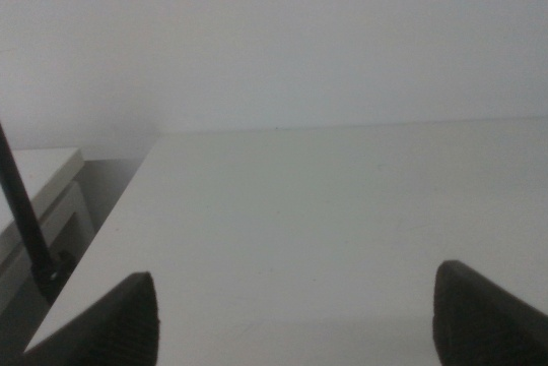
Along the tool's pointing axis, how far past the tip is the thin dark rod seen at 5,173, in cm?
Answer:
30.5 cm
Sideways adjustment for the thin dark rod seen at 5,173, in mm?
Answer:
Left by 263 mm
